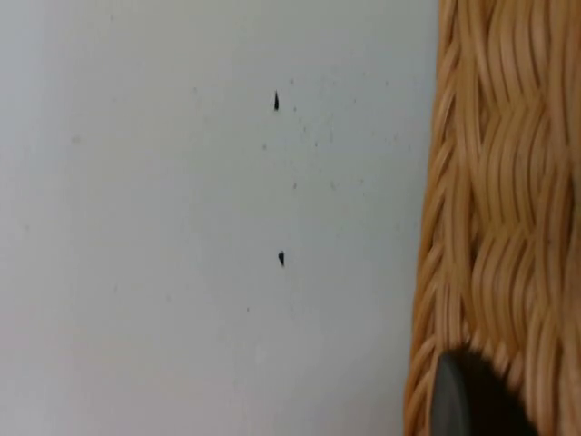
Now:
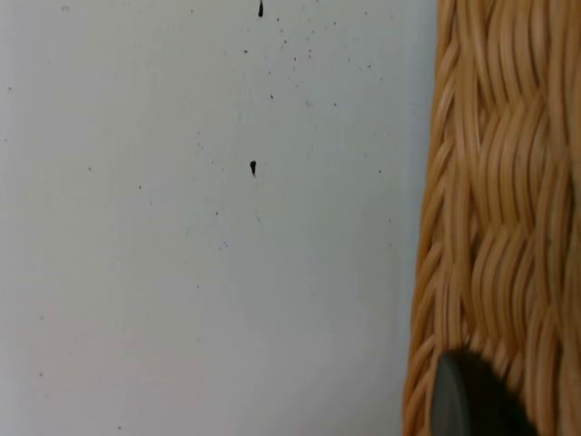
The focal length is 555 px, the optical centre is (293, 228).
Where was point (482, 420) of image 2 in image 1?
on the gripper
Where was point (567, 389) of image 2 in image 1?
on the gripper
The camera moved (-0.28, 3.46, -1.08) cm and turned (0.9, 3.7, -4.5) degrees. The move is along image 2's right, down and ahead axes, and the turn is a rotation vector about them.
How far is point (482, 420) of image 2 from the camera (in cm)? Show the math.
Same point in image 1: it moves with the camera, so can't triangulate
Estimated depth ≈ 8.6 cm
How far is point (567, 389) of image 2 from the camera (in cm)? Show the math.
Same point in image 1: it moves with the camera, so can't triangulate
Estimated depth ≈ 10.5 cm
